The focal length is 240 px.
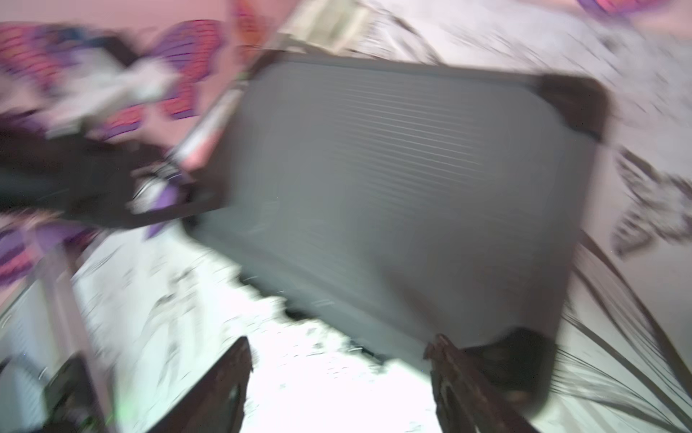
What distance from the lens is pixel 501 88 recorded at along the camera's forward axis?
0.175 meters

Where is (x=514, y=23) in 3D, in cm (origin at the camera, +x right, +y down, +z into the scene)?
(21.4, -21.5, 29.6)

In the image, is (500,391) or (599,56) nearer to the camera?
(500,391)

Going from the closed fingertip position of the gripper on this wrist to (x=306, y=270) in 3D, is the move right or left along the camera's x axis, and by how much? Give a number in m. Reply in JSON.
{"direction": "left", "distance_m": 0.025}

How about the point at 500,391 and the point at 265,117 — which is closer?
the point at 500,391

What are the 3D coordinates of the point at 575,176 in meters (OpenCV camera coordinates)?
(0.142, -0.020, 0.146)

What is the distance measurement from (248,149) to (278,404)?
0.244 meters

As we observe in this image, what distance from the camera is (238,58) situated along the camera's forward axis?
1.611ft

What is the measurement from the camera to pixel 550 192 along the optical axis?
0.148m

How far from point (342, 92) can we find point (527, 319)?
203 millimetres

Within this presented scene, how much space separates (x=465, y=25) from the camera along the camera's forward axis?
1.037ft

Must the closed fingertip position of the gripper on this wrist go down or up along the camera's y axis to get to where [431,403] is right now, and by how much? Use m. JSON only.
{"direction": "down", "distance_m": 0.107}

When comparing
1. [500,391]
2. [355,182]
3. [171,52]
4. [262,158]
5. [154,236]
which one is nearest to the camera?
[500,391]

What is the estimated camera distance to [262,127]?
0.236 m

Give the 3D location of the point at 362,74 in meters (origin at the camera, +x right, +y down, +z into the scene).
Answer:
(0.020, -0.115, 0.217)

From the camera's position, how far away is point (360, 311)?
160 millimetres

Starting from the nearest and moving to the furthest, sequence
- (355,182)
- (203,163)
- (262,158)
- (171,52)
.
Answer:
1. (355,182)
2. (262,158)
3. (203,163)
4. (171,52)

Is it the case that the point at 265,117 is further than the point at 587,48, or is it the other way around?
the point at 587,48

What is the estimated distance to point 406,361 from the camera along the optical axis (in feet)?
0.479

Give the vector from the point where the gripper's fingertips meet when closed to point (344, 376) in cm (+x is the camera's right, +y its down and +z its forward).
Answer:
(0.4, 10.2, 14.7)

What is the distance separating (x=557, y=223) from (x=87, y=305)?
0.589 metres

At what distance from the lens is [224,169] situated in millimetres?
236

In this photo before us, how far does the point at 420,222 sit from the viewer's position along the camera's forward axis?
6.50 inches

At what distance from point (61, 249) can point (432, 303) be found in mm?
639

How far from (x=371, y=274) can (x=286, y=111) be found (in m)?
0.162

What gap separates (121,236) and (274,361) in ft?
1.120

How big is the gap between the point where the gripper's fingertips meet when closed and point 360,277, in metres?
0.073
